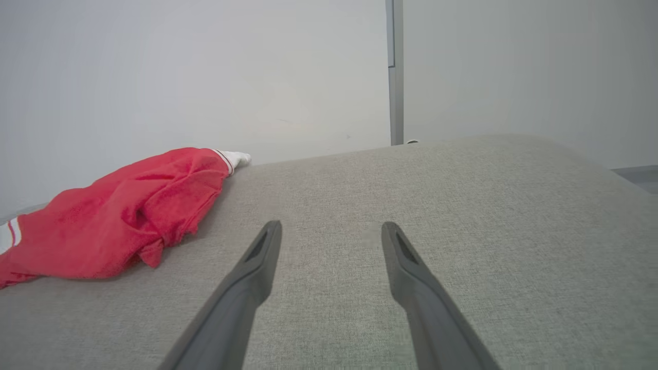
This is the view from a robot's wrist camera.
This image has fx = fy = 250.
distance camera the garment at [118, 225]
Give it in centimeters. 22.4cm.
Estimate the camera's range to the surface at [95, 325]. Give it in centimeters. 19.8cm.
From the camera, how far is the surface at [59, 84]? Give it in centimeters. 54.4cm.
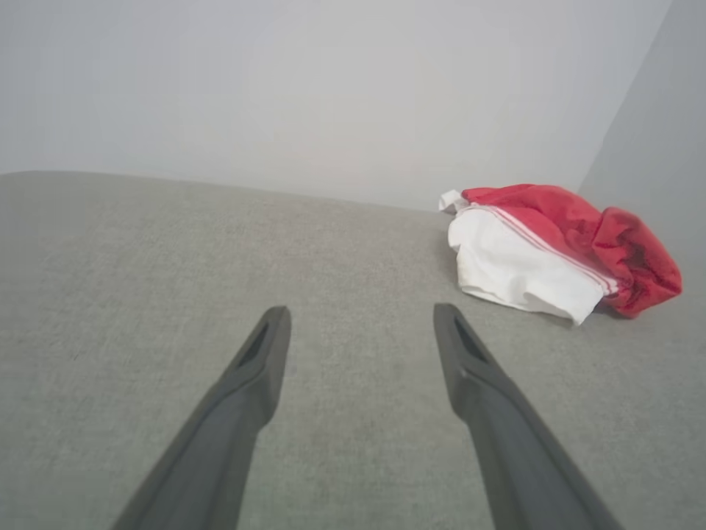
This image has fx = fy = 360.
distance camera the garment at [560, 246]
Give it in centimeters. 31.3cm.
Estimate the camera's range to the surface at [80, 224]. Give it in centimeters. 31.3cm.
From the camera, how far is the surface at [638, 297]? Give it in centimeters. 28.4cm.
